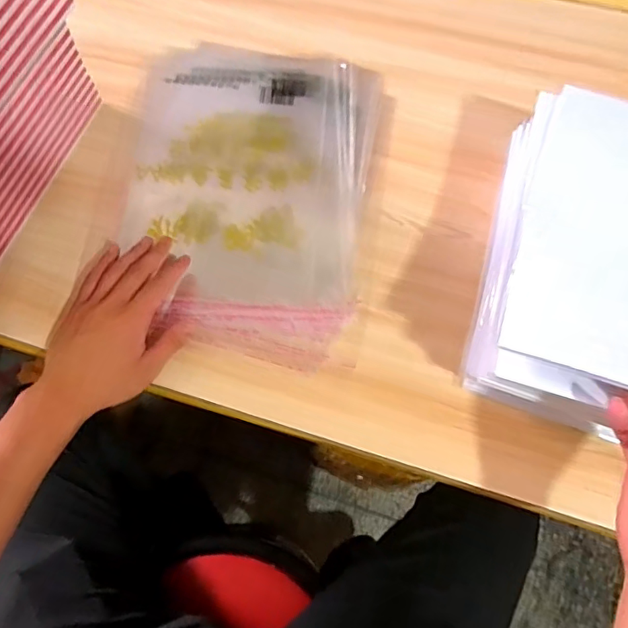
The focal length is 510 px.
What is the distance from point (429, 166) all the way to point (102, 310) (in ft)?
1.189

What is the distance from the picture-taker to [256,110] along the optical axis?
0.558m

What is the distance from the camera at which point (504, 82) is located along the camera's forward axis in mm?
666

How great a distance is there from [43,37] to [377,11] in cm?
44.2

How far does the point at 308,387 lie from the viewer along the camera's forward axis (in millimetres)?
448

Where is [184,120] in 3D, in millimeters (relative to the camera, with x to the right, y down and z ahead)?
(-140, -209, 538)

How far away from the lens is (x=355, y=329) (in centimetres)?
46.3

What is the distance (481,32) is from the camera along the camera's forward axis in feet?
2.237

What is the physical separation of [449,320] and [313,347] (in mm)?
127

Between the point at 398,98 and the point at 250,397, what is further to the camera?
the point at 398,98

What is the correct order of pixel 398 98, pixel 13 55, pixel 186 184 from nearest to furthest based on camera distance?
pixel 13 55, pixel 186 184, pixel 398 98

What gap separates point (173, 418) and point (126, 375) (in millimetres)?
764

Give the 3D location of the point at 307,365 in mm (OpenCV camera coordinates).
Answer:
(-7, 45, 454)

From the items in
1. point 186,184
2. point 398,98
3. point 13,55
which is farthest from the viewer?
point 398,98

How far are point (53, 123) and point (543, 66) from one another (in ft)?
1.971

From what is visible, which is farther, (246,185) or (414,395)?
(246,185)

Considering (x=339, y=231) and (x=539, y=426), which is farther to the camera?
(x=339, y=231)

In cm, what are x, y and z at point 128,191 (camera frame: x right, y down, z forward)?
(-18.8, -12.4, 50.4)

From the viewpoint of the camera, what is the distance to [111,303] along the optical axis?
16.31 inches

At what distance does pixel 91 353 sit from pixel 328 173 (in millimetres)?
294

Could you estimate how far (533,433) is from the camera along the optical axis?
448 mm

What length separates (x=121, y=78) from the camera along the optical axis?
57.5 cm

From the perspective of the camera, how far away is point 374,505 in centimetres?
114.7
